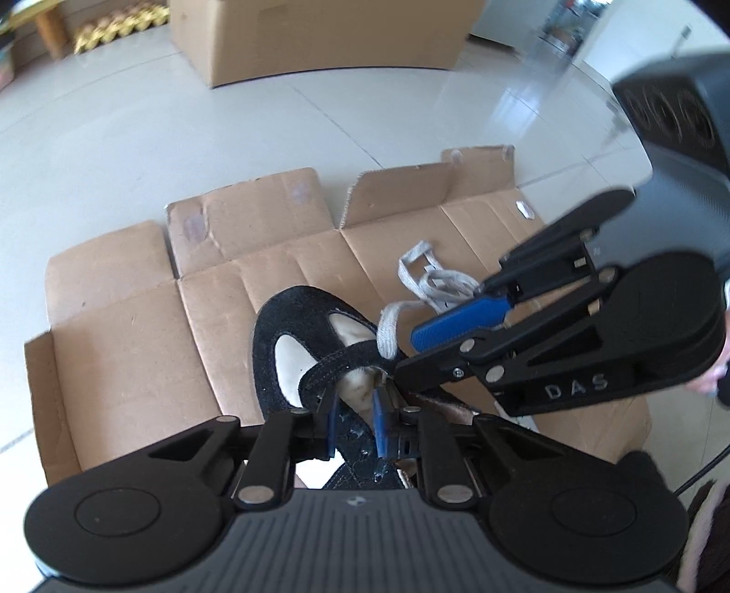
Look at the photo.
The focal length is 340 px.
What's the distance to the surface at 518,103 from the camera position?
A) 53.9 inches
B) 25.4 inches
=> B
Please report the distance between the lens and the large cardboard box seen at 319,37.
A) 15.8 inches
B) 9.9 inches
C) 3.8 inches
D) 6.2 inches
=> A
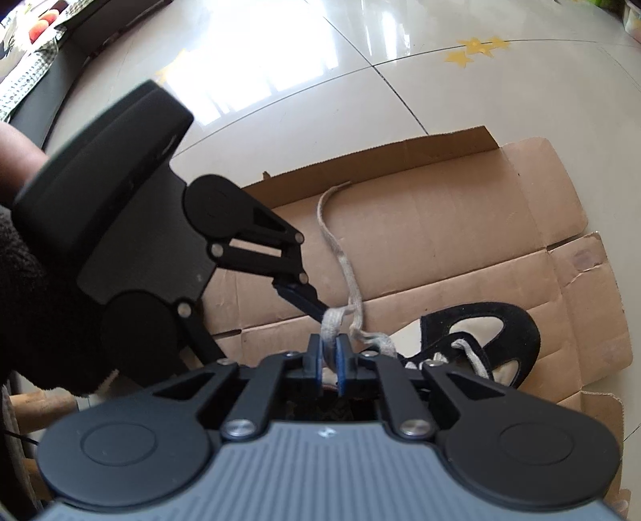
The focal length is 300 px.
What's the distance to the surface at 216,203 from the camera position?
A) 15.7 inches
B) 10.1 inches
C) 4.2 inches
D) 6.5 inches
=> D
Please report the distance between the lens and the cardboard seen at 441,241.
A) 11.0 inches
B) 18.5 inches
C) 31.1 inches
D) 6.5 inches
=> A
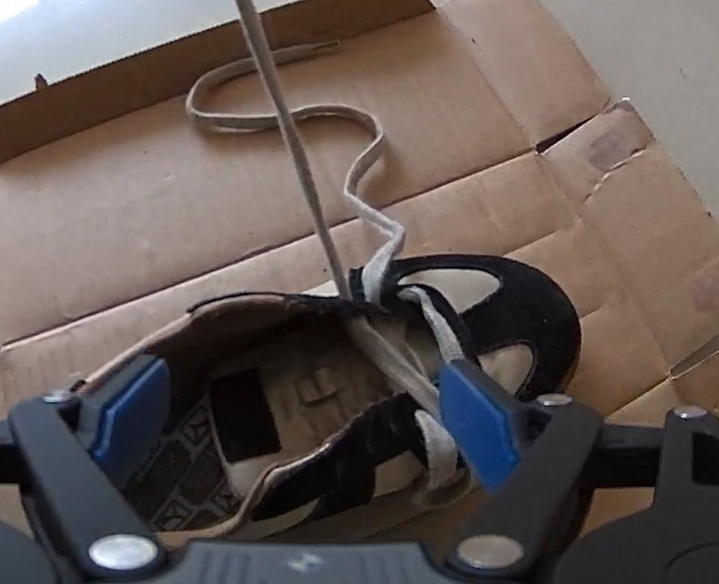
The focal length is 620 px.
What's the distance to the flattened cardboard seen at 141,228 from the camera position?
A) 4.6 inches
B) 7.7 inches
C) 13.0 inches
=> C
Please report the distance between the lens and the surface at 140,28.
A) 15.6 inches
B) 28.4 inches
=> A
